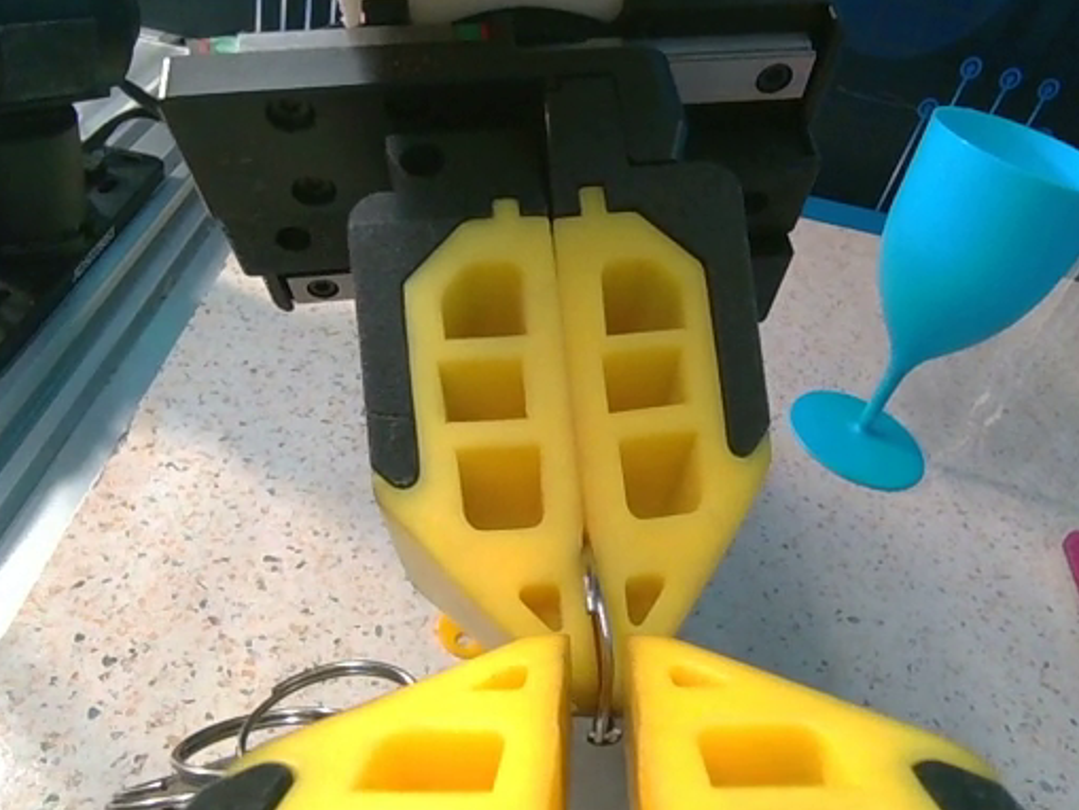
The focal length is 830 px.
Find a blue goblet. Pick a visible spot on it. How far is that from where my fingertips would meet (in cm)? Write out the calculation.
Where the fingertips would meet: pixel (598, 677), depth ≈ 9.3 cm
Blue goblet: pixel (999, 206), depth ≈ 32.0 cm
Ahead = object depth − fingertip depth = 32.0 − 9.3 = 22.7 cm
Right of the fingertips ≈ 15.9 cm
Down from the fingertips ≈ -9.8 cm
Straight-line distance = √(ahead² + right² + down²) = √(22.7² + 15.9² + (-9.8)²) = 29.4 cm
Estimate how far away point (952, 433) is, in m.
0.47
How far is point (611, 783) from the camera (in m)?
0.11
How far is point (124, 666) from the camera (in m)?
0.25
